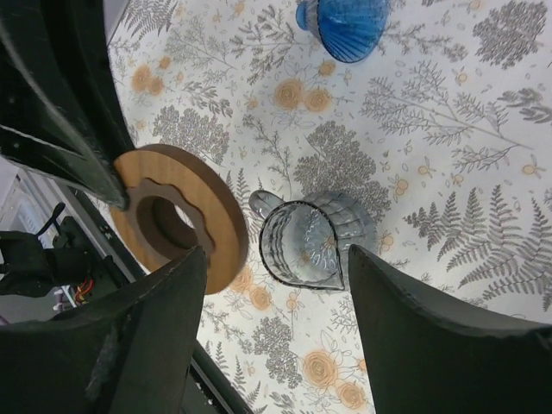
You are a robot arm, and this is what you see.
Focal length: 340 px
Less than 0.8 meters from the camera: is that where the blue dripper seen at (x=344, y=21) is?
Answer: Yes.
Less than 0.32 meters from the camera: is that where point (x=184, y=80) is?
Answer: No.
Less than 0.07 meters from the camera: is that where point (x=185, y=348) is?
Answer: No.
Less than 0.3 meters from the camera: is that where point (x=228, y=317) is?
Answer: No.
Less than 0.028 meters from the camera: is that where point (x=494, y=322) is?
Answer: No.
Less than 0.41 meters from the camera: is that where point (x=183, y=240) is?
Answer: Yes.
